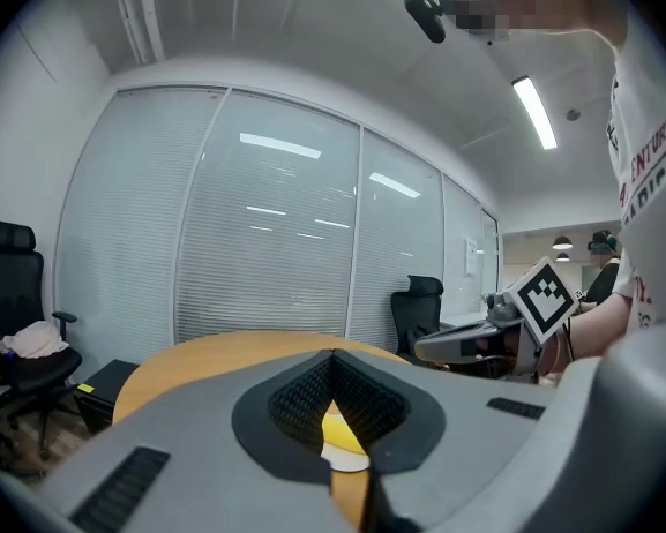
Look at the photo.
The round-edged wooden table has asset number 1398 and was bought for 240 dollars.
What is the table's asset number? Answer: 1398
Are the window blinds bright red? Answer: no
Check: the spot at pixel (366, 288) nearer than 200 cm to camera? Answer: yes
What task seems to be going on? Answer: handling a yellow object at a table
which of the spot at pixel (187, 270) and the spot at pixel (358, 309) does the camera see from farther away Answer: The spot at pixel (358, 309), it's more distant.
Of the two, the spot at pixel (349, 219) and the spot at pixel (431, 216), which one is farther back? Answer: Probably the spot at pixel (431, 216).
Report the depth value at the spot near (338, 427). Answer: It's roughly 28.0 cm from the lens.
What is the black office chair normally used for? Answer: sitting on
